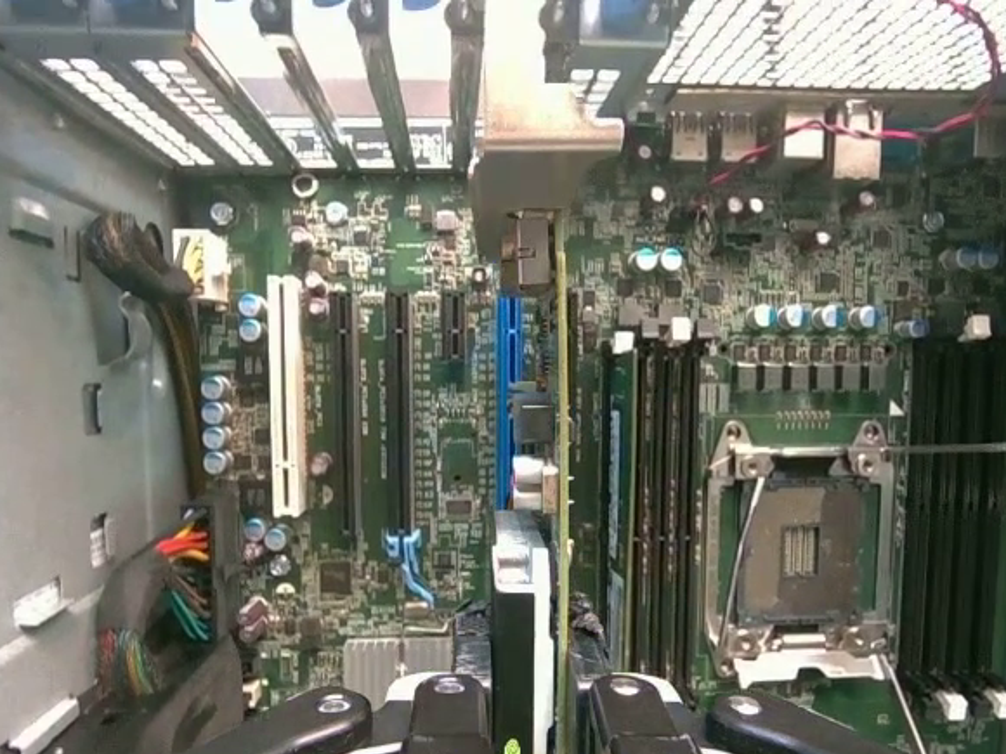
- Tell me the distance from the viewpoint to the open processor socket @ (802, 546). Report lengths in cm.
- About 26.9 cm from the camera.
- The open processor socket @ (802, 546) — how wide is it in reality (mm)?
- That'd be about 76 mm.
